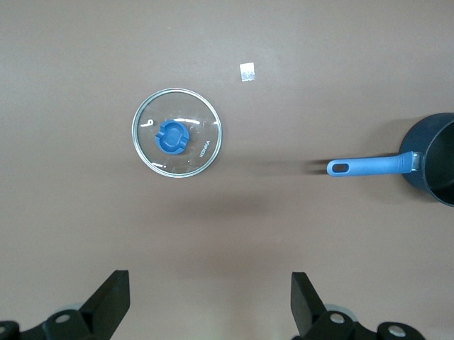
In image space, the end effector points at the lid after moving up.
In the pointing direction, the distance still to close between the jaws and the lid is 33.4cm.
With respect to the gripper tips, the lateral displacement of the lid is 8.2cm to the left.
